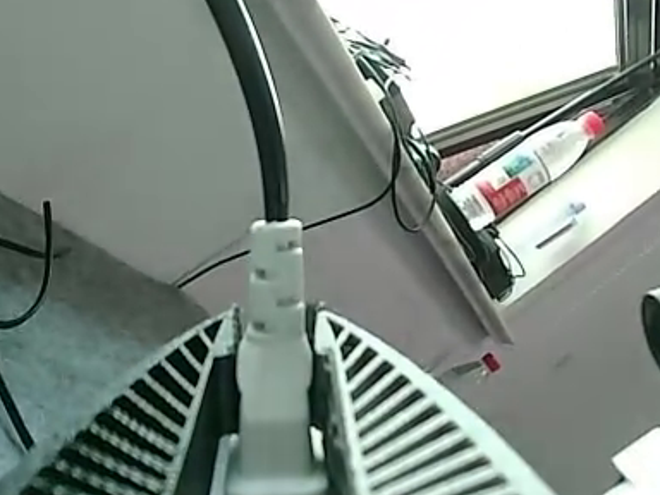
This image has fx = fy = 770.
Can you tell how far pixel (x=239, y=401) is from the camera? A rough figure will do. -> Roughly 12 centimeters.
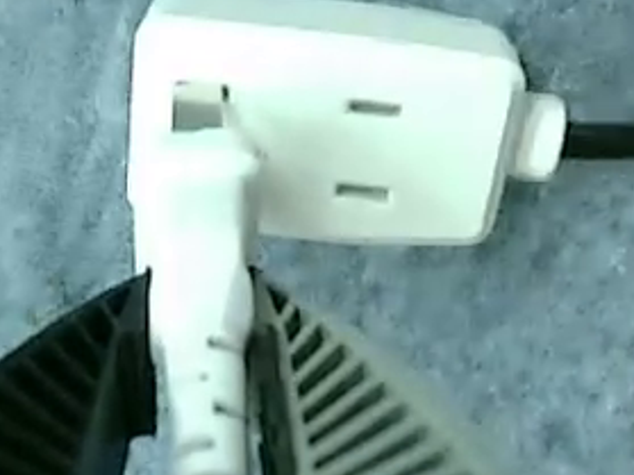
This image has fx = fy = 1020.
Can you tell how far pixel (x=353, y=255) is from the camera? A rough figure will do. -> Roughly 16 centimeters.
